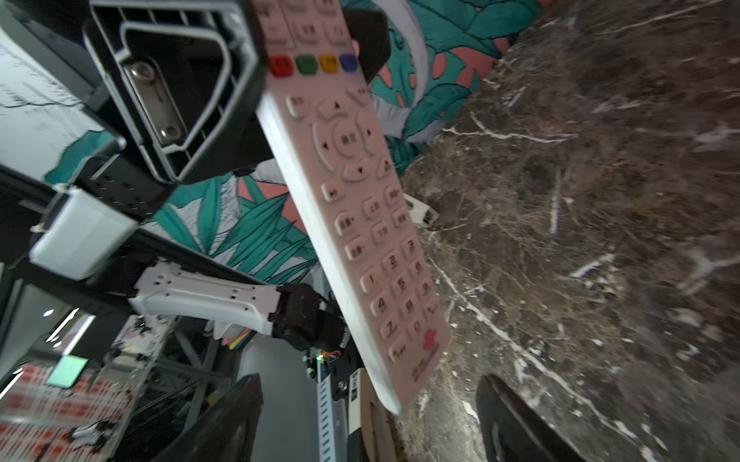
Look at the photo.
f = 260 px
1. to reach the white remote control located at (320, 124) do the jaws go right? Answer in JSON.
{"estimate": false}
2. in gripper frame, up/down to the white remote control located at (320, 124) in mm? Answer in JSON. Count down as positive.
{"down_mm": -80}
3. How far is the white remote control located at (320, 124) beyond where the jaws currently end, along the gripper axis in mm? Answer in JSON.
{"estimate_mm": 37}
